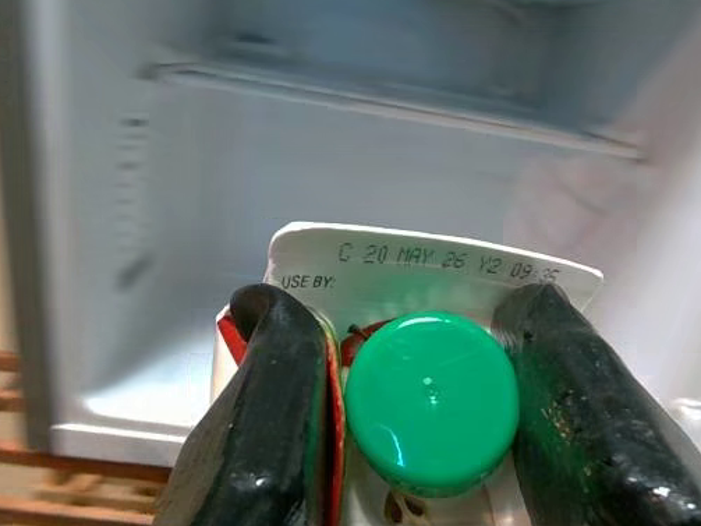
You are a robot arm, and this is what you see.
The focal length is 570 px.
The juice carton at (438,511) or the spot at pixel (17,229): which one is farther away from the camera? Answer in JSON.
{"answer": "spot at pixel (17,229)"}
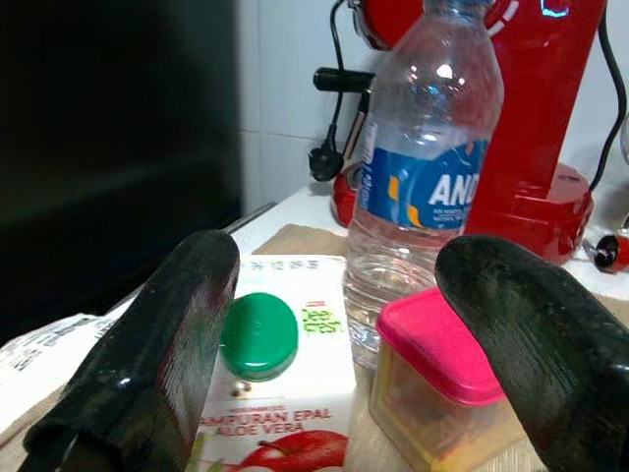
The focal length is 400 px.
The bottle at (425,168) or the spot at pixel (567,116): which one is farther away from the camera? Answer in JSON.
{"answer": "spot at pixel (567,116)"}
